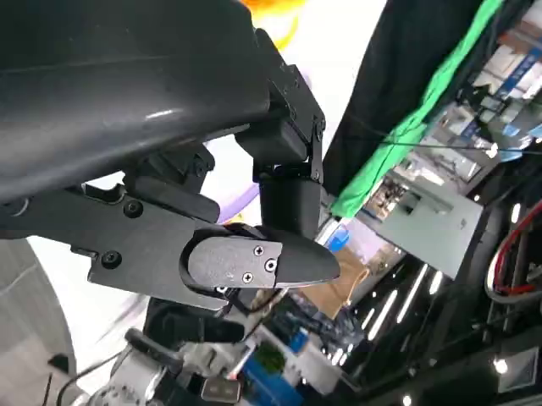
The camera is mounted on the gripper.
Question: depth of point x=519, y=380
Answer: 2578 millimetres.

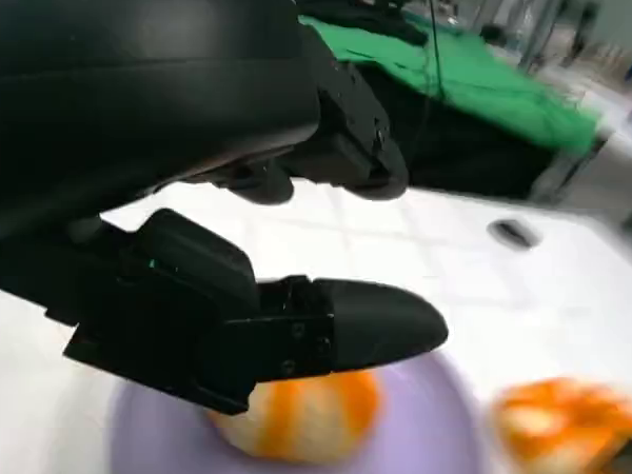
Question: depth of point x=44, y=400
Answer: 214 millimetres.

